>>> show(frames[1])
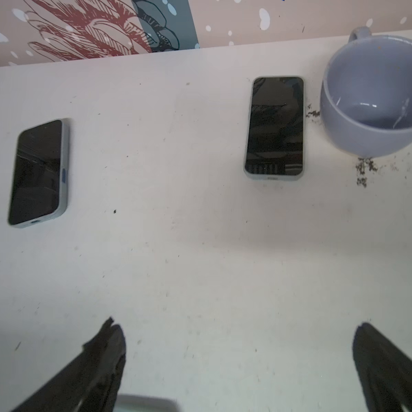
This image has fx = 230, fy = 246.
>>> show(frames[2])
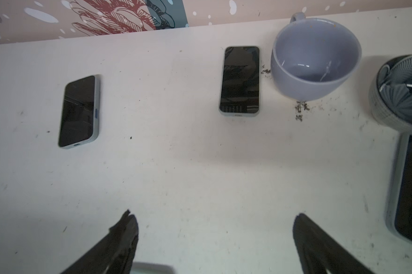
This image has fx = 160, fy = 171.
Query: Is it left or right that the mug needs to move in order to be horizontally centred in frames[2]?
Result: left
